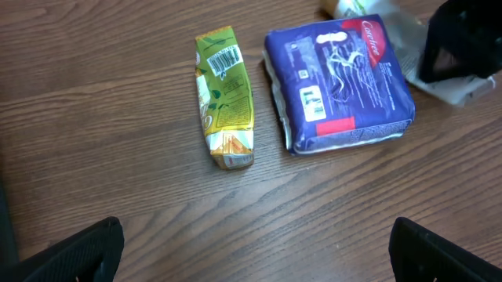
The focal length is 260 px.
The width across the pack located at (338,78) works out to 13 cm.
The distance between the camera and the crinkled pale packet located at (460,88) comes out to 28 cm.
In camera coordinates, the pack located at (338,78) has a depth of 24 cm.
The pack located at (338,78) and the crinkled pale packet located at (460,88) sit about 15 cm from each other.
